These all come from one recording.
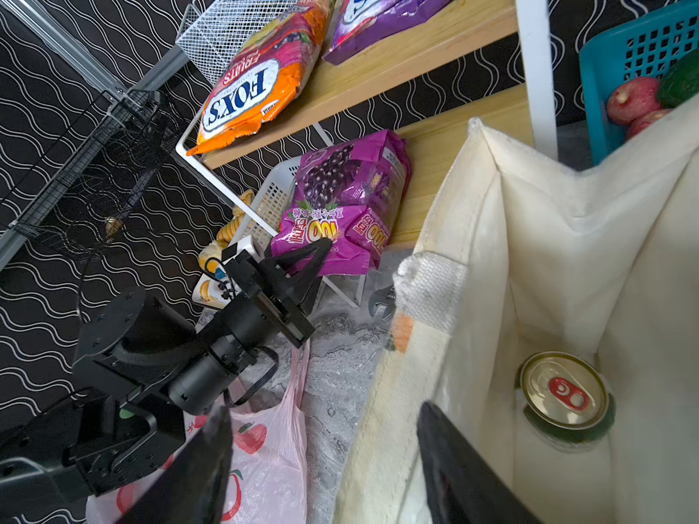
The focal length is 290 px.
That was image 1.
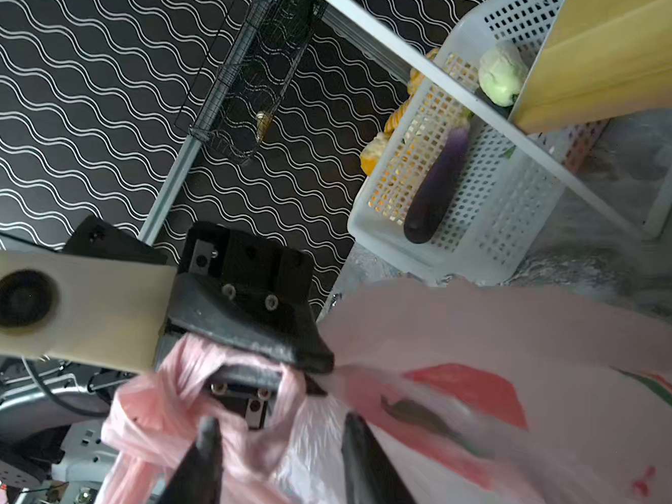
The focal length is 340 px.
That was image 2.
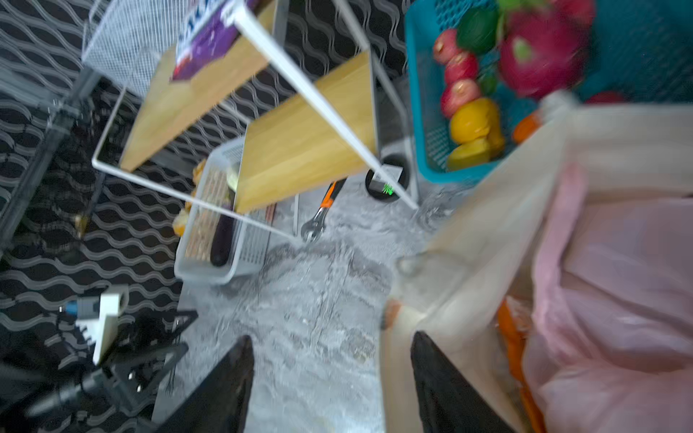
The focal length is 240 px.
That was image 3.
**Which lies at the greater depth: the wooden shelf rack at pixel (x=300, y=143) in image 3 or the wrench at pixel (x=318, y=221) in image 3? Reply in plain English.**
The wrench is further.

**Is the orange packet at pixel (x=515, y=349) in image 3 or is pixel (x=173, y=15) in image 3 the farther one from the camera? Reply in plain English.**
It's pixel (x=173, y=15) in image 3.

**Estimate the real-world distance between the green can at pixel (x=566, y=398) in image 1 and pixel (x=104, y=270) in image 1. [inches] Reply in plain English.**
I'd say 32.5 inches.

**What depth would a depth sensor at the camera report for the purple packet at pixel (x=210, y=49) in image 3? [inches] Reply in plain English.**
Roughly 8.3 inches.

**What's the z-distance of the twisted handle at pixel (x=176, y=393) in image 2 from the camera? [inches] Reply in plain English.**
About 4.6 inches.

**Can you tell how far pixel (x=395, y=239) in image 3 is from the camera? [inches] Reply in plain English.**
It's about 16.8 inches away.

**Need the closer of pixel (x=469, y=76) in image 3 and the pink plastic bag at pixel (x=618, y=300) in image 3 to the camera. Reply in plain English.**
Pretty sure it's the pink plastic bag at pixel (x=618, y=300) in image 3.

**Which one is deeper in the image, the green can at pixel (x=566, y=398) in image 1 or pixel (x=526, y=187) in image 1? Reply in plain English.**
The green can at pixel (x=566, y=398) in image 1 is the more distant one.

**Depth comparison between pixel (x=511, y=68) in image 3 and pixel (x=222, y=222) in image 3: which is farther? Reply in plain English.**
I'd go with pixel (x=222, y=222) in image 3.

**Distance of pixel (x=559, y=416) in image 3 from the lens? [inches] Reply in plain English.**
I'd say 6.0 inches.

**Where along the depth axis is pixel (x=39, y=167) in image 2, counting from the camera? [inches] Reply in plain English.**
About 21.1 inches.

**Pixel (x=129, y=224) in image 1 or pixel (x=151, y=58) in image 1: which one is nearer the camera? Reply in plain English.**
Pixel (x=151, y=58) in image 1 is nearer.

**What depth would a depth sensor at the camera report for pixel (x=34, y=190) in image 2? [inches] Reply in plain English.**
The camera is 21.1 inches from pixel (x=34, y=190) in image 2.

